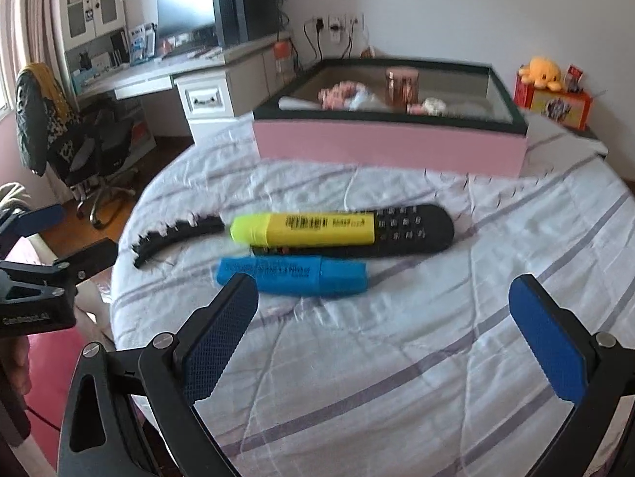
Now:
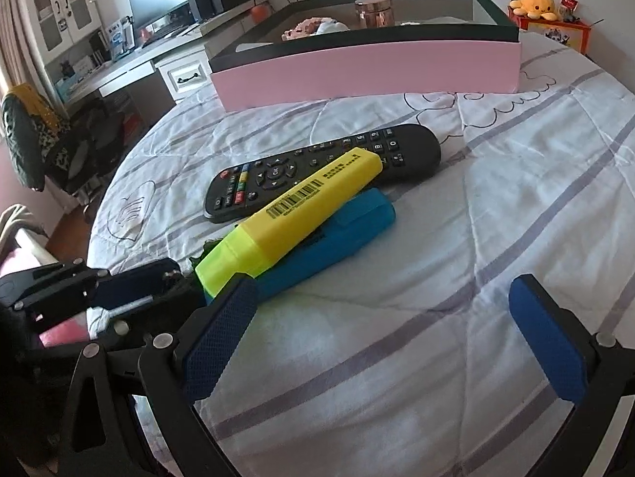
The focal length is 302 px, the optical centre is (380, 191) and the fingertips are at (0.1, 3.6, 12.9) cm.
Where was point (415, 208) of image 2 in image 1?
[431, 273]
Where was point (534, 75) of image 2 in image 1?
[535, 160]
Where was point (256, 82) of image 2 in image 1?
[294, 137]
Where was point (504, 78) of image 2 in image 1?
[509, 164]
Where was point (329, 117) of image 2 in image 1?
[361, 184]
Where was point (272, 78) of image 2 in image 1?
[309, 137]
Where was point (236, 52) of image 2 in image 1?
[280, 108]
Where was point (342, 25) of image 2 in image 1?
[376, 100]
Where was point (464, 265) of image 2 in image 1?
[467, 319]
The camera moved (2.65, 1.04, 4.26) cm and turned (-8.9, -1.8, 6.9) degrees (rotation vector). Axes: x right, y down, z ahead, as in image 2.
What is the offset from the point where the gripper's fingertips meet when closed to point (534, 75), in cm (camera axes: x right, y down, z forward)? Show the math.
In image 1: (535, 160)
Lens distortion: too large to triangulate
Depth ≈ 24.0 cm
Right of the camera ≈ 14.3 cm
Down from the camera ≈ -10.8 cm
From the fingertips = (right, down, depth) - fingertips = (14.3, -10.8, 24.0) - (0.1, 3.6, 12.9) = (14.2, -14.4, 11.1) cm
If I closed now, would that point be between the fingertips? no
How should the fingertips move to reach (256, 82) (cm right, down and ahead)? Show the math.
In image 1: (294, 137)
Lens distortion: too large to triangulate
Depth ≈ 24.4 cm
Right of the camera ≈ -11.2 cm
Down from the camera ≈ -9.9 cm
From the fingertips = (right, down, depth) - fingertips = (-11.2, -9.9, 24.4) - (0.1, 3.6, 12.9) = (-11.3, -13.5, 11.5) cm
If I closed now, would that point be between the fingertips? no
